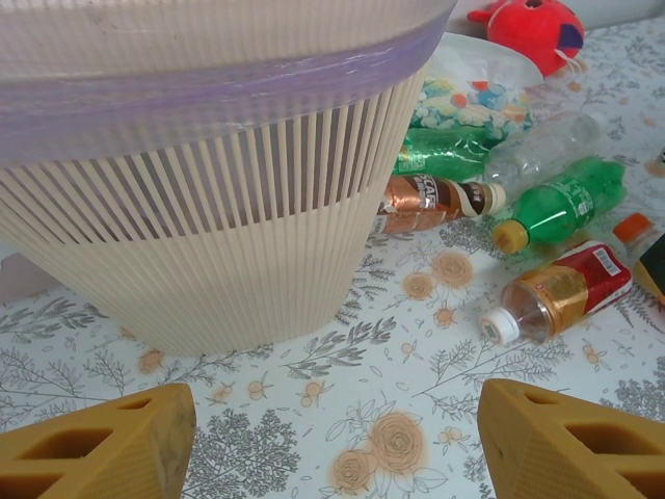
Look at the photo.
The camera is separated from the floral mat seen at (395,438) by 32.4 centimetres.
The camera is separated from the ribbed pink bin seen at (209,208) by 16.9 centimetres.
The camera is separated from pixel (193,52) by 10.8 centimetres.
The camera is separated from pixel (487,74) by 46.1 centimetres.
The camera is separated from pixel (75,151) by 12.5 centimetres.
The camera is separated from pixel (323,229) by 20.9 centimetres.
